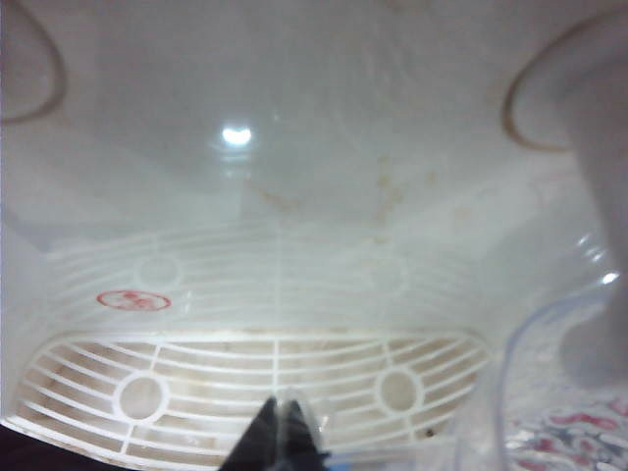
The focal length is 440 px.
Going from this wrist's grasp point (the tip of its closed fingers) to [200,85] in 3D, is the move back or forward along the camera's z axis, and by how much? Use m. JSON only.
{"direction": "back", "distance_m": 0.023}

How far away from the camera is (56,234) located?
116mm

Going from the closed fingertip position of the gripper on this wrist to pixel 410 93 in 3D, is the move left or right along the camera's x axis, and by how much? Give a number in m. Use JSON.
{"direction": "right", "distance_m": 0.024}

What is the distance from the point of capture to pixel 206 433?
203mm

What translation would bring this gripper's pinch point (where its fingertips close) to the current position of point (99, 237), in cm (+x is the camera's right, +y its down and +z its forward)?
(-5.0, -3.8, 2.3)

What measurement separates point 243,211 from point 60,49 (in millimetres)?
51

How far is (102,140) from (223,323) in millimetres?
129

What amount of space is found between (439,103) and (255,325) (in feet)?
0.497

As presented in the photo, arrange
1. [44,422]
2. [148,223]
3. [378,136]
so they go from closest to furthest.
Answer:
1. [378,136]
2. [148,223]
3. [44,422]

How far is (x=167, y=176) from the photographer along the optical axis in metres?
0.094

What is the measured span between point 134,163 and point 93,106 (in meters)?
0.016

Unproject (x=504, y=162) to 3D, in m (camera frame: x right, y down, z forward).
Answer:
(0.038, -0.015, 0.092)

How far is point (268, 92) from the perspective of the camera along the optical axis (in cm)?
7.4

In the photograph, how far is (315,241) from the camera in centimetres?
12.5

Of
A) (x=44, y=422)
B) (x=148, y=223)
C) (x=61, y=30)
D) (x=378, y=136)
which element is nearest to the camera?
(x=61, y=30)

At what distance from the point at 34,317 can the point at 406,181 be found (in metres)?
0.160

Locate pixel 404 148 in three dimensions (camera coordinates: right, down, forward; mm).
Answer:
(16, -17, 87)

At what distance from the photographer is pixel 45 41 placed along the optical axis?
63 millimetres

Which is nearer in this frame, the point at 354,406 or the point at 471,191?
the point at 471,191

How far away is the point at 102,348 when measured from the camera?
0.210m

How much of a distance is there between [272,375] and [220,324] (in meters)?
0.038

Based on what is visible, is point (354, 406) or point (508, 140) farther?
point (354, 406)

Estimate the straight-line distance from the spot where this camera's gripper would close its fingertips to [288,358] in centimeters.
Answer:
12.6

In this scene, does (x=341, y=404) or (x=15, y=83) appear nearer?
(x=15, y=83)

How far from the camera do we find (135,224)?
112mm

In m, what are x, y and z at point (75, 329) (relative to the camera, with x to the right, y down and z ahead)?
(-0.110, 0.041, 0.199)

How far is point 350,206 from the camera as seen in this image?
0.107m
